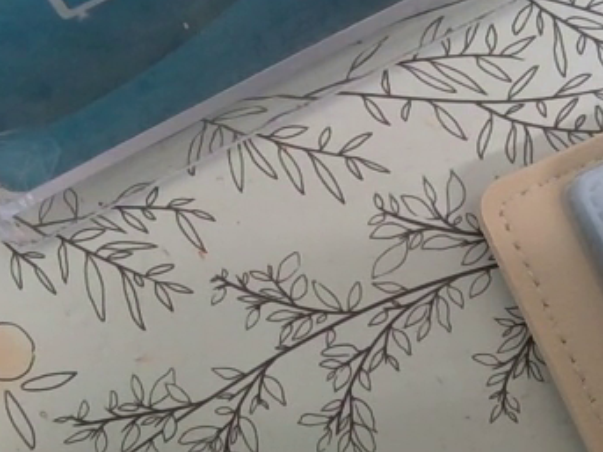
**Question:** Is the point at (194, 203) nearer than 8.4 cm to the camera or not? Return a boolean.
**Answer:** false

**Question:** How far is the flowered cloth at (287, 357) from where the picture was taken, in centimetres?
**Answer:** 10.7 cm

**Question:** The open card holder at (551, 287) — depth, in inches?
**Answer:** 4.1 in

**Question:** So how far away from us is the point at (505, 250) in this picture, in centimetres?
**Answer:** 10.4 cm

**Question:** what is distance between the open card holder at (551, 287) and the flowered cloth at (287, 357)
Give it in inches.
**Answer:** 1.6 in

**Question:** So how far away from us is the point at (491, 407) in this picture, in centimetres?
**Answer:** 10.4 cm

